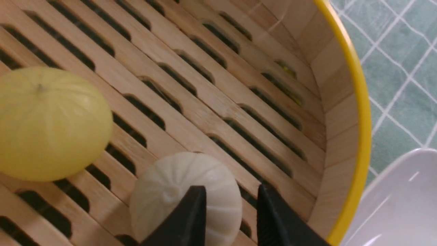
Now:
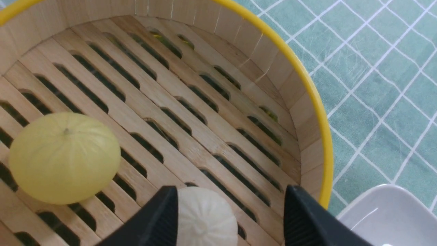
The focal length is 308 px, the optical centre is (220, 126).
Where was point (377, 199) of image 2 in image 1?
[411, 165]
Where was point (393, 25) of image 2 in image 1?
out of view
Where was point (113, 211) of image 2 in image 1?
[109, 188]
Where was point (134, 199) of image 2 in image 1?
[133, 172]
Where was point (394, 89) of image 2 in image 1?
[423, 40]
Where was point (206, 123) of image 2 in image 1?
[213, 82]
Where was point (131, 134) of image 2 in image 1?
[124, 96]
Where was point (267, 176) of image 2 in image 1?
[286, 142]
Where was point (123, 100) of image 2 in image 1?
[113, 55]
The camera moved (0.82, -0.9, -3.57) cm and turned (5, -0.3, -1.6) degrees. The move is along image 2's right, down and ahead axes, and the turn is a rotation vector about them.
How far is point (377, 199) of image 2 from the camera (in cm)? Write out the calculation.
In image 1: (411, 165)
Lens distortion: small
With the camera's turn undone = (411, 165) rotated by (-5, 0.3, 1.6) degrees = (415, 198)
Parallax in x = 415 - 377 = 38 px
Pixels from centre = 415 - 220 = 195 px
Depth = (focal length × move right - pixels from centre × move ahead) / parallax = (308 × 0.82 - 195 × (-3.57)) / 38 = (252.56 - (-696.15)) / 38 = 948.71 / 38 = 25.0 cm
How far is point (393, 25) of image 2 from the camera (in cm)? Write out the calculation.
In image 1: out of view, so can't triangulate
Depth by eye ≈ 37.4 cm
